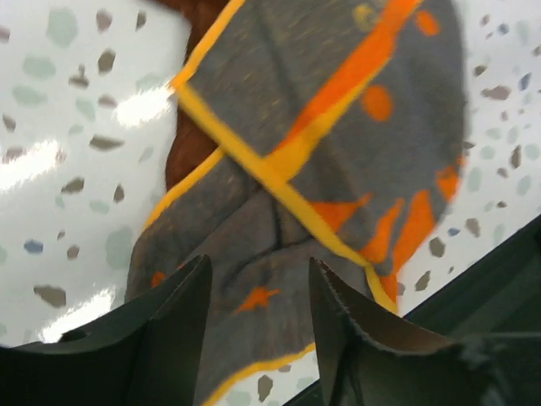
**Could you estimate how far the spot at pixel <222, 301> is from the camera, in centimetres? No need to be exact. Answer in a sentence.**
Seen from the camera, the spot at pixel <222, 301> lies at a depth of 22 cm.

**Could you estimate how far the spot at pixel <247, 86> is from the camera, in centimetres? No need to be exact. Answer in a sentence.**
Seen from the camera, the spot at pixel <247, 86> lies at a depth of 19 cm.

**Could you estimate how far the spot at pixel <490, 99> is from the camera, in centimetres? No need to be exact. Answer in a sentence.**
Seen from the camera, the spot at pixel <490, 99> lies at a depth of 29 cm.

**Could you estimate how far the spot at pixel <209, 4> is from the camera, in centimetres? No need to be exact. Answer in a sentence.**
Seen from the camera, the spot at pixel <209, 4> lies at a depth of 21 cm.

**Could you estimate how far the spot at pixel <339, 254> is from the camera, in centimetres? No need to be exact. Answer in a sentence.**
Seen from the camera, the spot at pixel <339, 254> lies at a depth of 20 cm.

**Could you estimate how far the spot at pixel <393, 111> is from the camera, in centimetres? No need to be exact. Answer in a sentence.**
Seen from the camera, the spot at pixel <393, 111> lies at a depth of 20 cm.

